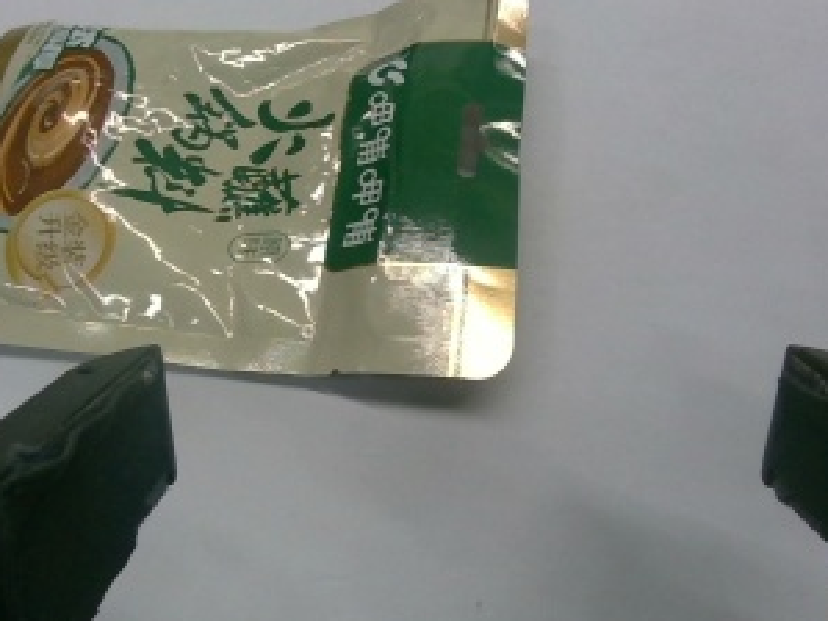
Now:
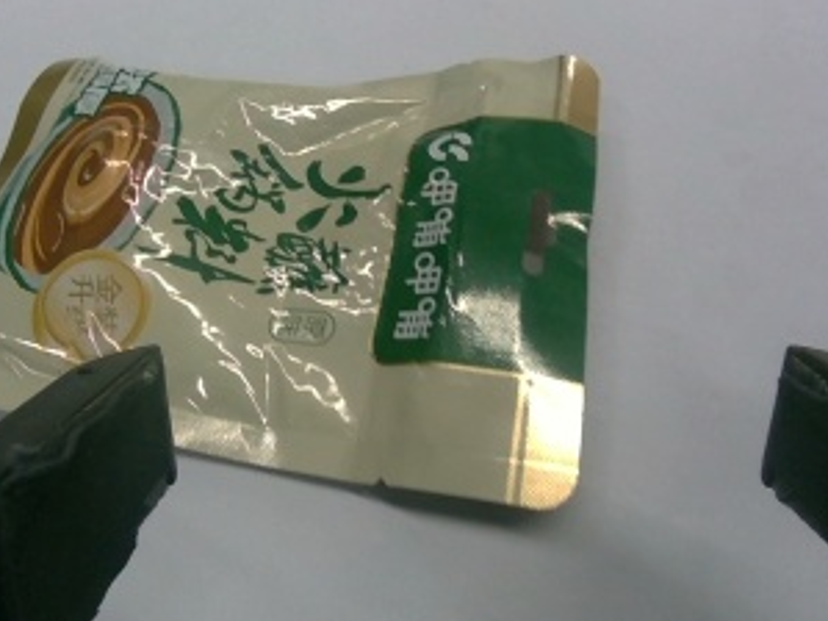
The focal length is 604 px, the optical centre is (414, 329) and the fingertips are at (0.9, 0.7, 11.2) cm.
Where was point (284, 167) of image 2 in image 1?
[235, 107]
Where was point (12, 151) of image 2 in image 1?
out of view
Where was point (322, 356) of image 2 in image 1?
[279, 270]
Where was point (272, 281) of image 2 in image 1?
[230, 210]
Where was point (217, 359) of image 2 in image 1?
[180, 281]
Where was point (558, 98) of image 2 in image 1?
[487, 20]
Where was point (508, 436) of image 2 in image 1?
[448, 319]
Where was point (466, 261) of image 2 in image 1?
[406, 172]
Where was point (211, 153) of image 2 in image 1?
[165, 97]
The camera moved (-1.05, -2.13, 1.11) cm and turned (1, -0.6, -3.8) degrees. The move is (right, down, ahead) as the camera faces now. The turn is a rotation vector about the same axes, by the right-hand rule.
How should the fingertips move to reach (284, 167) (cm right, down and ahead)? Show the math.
Match in image 1: (235, 107)
Lens distortion: small
Without the rotation = (235, 107) rotated by (-1, 0.6, 3.8) degrees = (258, 108)
Parallax in y = 108 - 167 = -59 px
Pixels from centre = 108 - 329 = -221 px
Depth = (focal length * move down - pixels from centre * move ahead) / parallax = (604 * (-2.13) - (-221) * 1.11) / (-59) = (-1286.52 - (-245.31)) / (-59) = -1041.21 / (-59) = 17.6 cm
Right of the camera = (x - centre x) * depth / focal length = (284 - 414) * 17.6 / 604 = -3.8 cm
Down from the camera = (y - centre y) * depth / focal length = (167 - 329) * 17.6 / 604 = -4.7 cm
Offset = (right, down, depth) - fingertips = (-3.8, -4.7, 17.6) - (0.9, 0.7, 11.2) = (-4.7, -5.4, 6.4) cm
Between the fingers? no
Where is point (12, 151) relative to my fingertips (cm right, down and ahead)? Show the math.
Match in image 1: out of view, so can't triangulate
Depth ≈ 18.8 cm
Right of the camera = (x - centre x) * depth / focal length = (12 - 414) * 18.8 / 604 = -12.5 cm
Down from the camera = (y - centre y) * depth / focal length = (151 - 329) * 18.8 / 604 = -5.5 cm
Offset = (right, down, depth) - fingertips = (-12.5, -5.5, 18.8) - (0.9, 0.7, 11.2) = (-13.4, -6.2, 7.6) cm
Between the fingers? no
